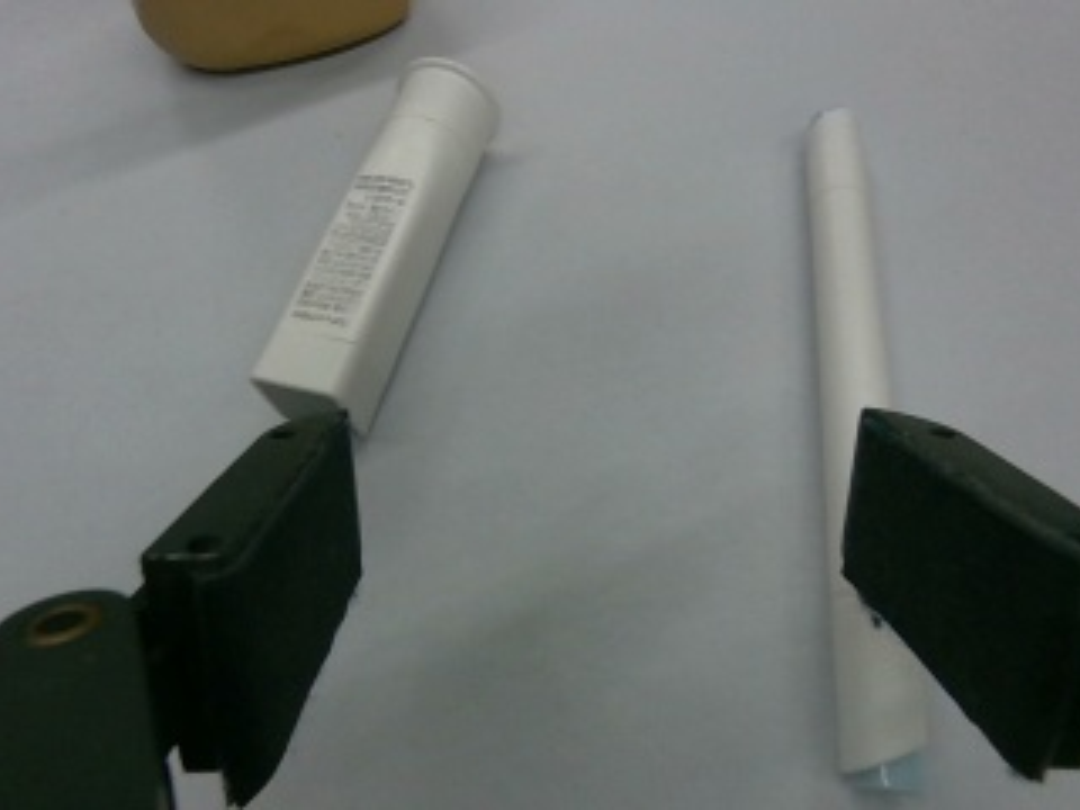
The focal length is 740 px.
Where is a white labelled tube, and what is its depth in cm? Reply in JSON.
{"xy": [345, 325], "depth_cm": 14.2}
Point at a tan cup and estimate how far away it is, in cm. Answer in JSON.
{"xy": [227, 35], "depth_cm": 20.0}
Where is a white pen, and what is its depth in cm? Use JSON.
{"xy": [882, 693], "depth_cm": 11.3}
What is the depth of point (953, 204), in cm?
17.3
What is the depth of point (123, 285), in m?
0.178
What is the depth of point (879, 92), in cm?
19.3
